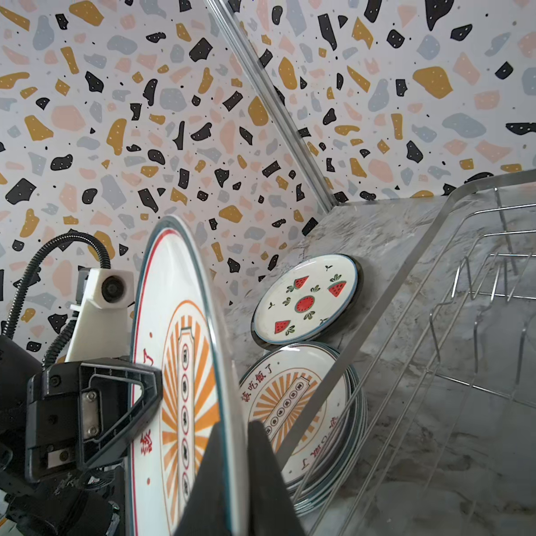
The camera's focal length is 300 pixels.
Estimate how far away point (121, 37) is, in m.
0.661
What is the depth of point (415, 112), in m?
0.528
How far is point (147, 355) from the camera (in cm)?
20.4
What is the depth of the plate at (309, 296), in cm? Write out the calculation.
Physical size ≈ 20.8 cm
Edges: (264, 341), (349, 256)
Size in the image = √((349 − 264)² + (341 − 256)²) = 120 px
Depth = focal length × physical size / size in the image = 300 × 20.8 / 120 = 52.0 cm
